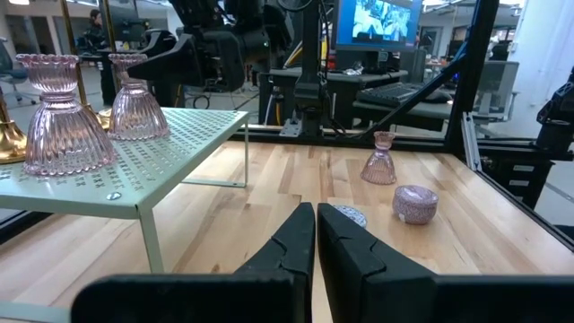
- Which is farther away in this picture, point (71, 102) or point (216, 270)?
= point (216, 270)
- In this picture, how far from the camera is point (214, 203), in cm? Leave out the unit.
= 43.8
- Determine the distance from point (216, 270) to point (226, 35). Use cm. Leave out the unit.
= 25.3
